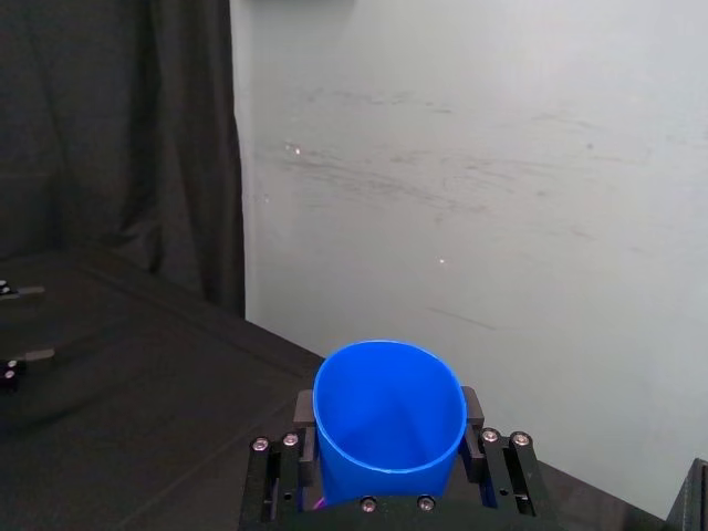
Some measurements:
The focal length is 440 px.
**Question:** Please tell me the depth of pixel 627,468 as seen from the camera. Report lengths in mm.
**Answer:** 637 mm

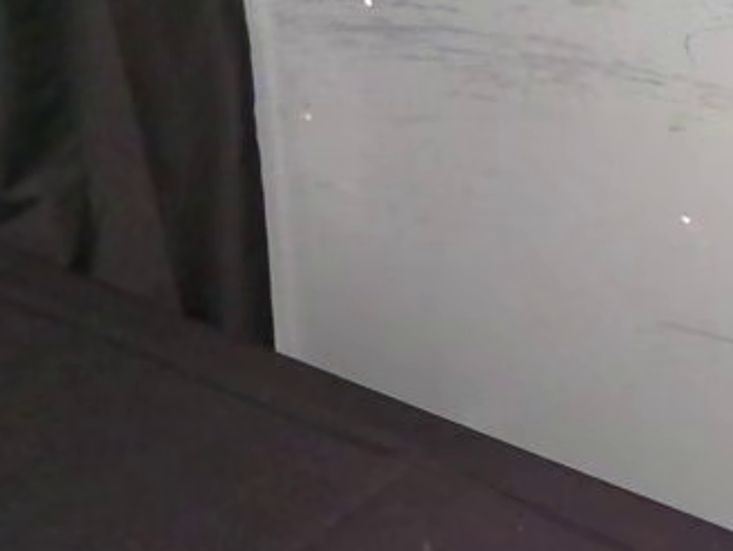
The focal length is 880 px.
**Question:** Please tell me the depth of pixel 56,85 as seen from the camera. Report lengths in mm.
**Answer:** 856 mm

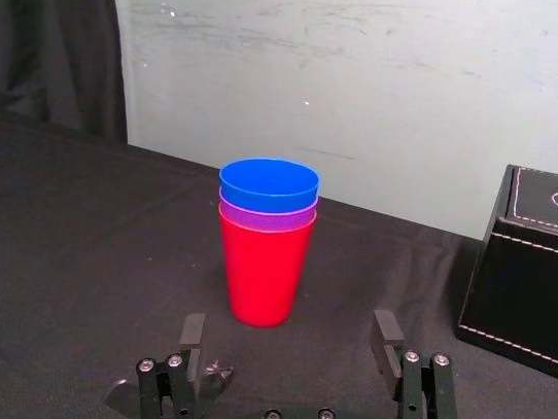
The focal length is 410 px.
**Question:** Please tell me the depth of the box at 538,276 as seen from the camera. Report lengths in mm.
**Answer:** 245 mm

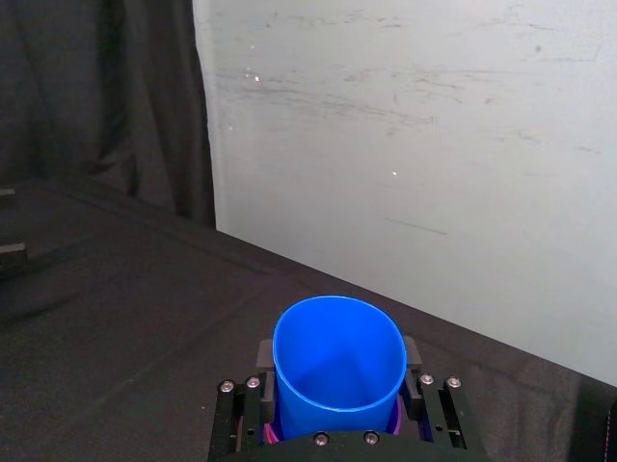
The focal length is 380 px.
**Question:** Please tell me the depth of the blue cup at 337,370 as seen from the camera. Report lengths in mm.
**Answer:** 194 mm

